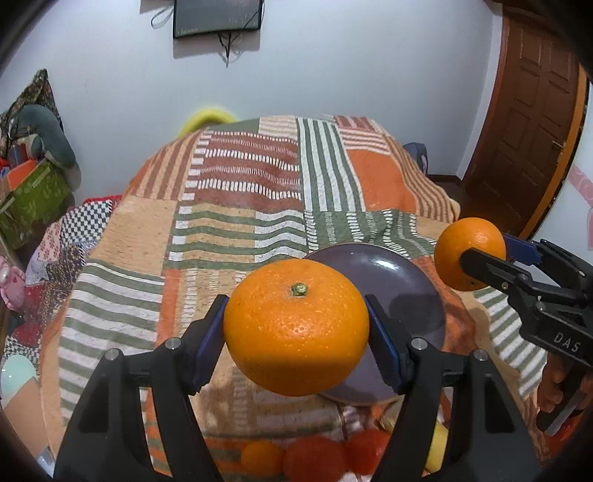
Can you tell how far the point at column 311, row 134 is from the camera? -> From where the picture was taken, the point at column 311, row 134 is about 0.47 m away.
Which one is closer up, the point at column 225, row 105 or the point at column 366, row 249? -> Of the point at column 225, row 105 and the point at column 366, row 249, nearest the camera position is the point at column 366, row 249.
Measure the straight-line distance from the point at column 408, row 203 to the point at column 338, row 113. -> In the real scene, the point at column 408, row 203 and the point at column 338, row 113 are separated by 1.01 m, point to point.
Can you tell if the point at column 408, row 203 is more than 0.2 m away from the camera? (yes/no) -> Yes
